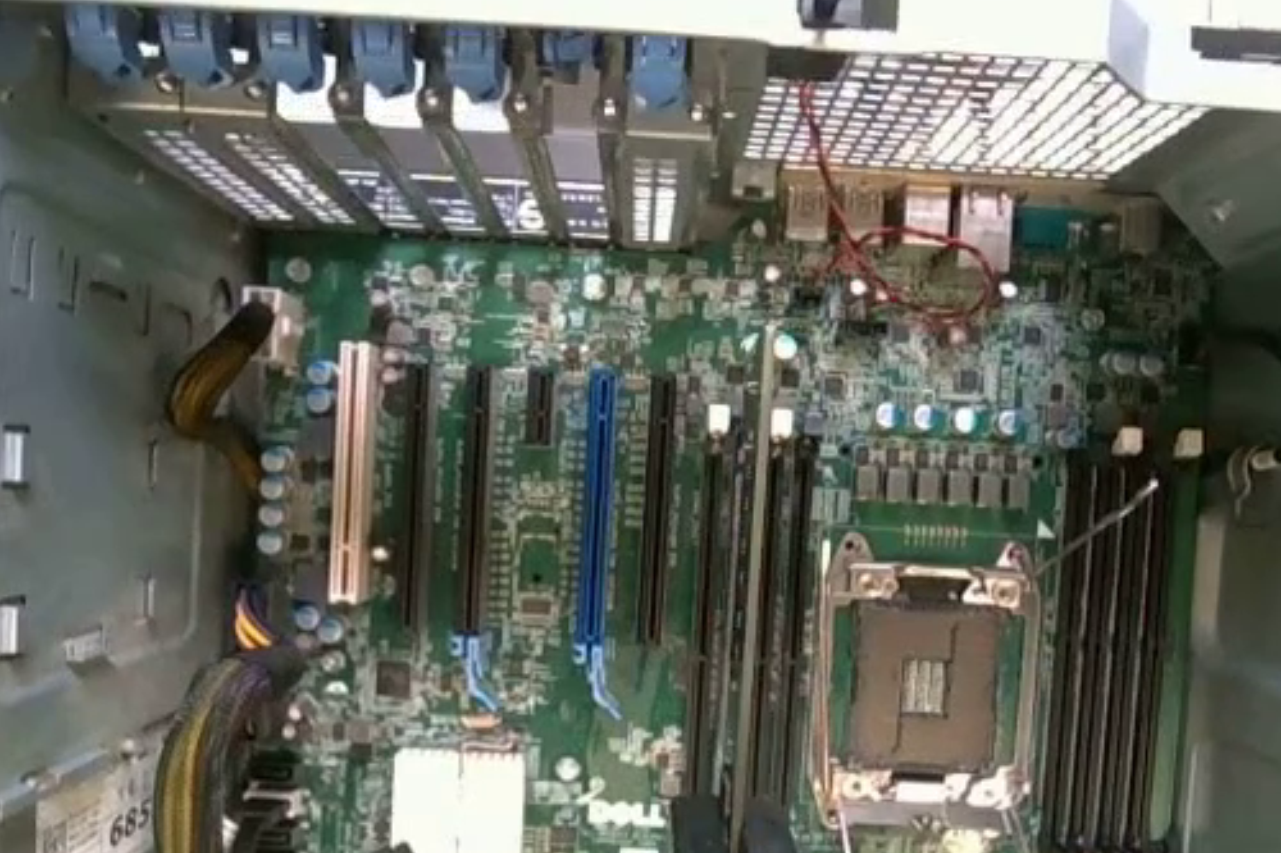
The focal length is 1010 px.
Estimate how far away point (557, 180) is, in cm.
27.4
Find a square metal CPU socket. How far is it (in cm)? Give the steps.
Position in the image: (928, 662)
Opposite edges: (921, 773), (929, 611)
Size in the image = √((929 - 921)² + (773 - 611)²) = 162 px
Real size ≈ 5.6 cm
Depth = focal length · real size / size in the image = 1010 · 5.6 / 162 = 34.9 cm
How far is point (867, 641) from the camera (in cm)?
34.4
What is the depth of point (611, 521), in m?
0.342
